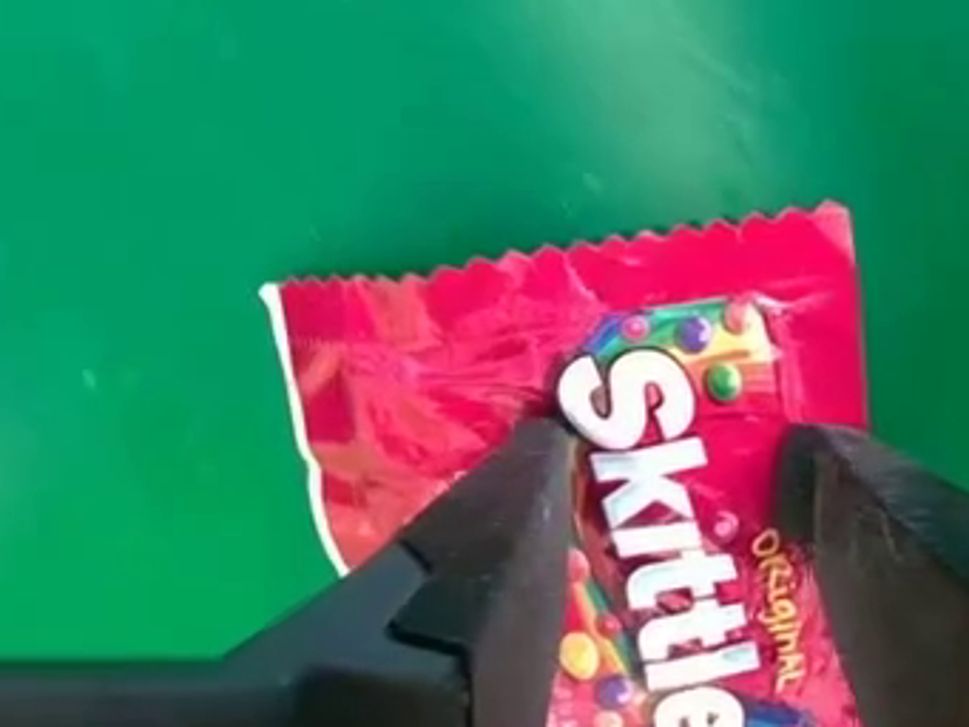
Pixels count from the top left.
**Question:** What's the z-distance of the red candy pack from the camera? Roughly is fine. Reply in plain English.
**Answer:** The z-distance from the camera to the red candy pack is 0.11 meters.

